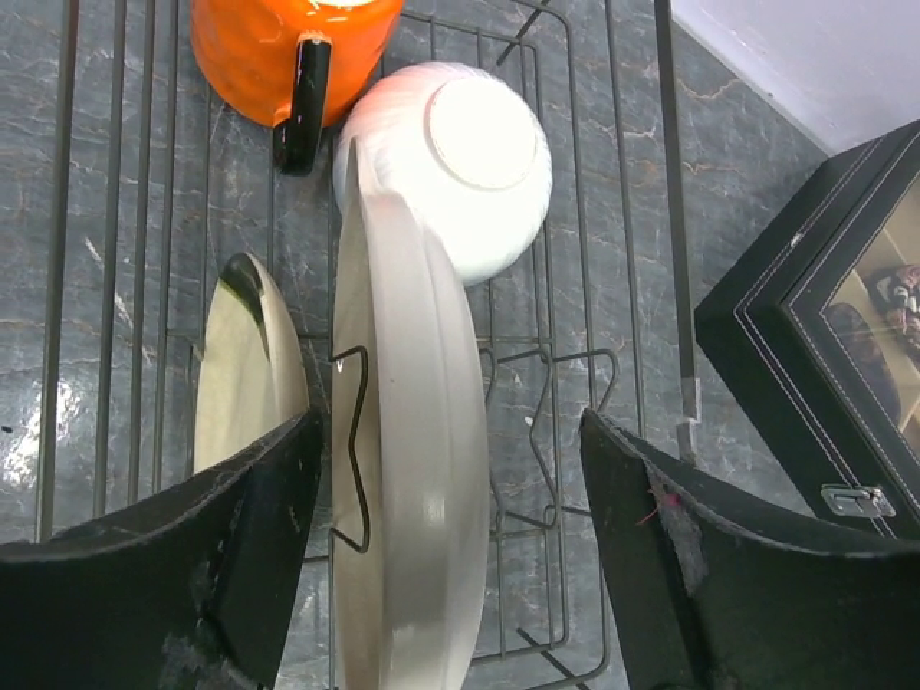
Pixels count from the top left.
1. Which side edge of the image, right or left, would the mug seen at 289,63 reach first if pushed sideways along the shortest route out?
left
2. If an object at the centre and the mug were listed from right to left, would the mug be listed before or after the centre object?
after
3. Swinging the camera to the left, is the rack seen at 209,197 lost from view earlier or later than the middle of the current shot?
later
